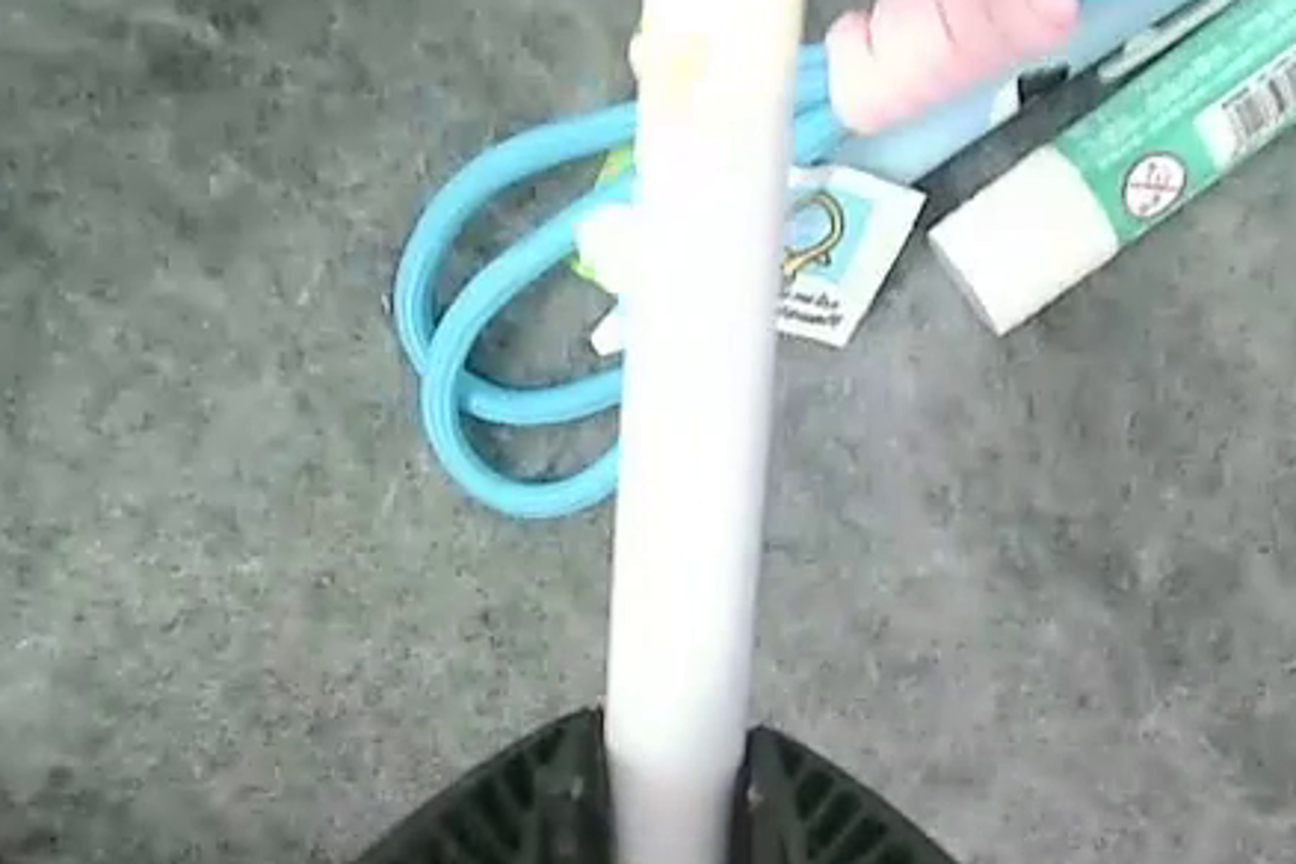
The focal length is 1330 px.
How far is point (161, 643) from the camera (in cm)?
22.5
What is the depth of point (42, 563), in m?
0.221
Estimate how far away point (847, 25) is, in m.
0.169
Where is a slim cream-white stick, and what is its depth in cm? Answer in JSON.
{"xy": [711, 291], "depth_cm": 11.4}
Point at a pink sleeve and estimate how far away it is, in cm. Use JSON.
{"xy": [948, 19], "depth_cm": 16.1}
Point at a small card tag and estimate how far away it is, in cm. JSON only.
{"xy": [818, 255], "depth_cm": 20.3}
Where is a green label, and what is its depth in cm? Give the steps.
Position in the image: (1196, 125)
Edge pixels: (1193, 38), (1268, 141)
Size in the image = sqrt((1268 - 1193)^2 + (141 - 38)^2) = 127 px
Real size ≈ 1.8 cm
Depth = focal length * real size / size in the image = 1330 * 1.8 / 127 = 18.9 cm
